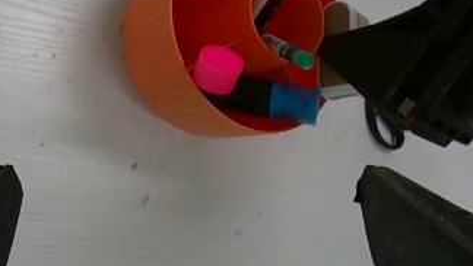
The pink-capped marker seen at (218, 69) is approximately 25 mm in width.
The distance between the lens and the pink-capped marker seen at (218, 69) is 318 mm.
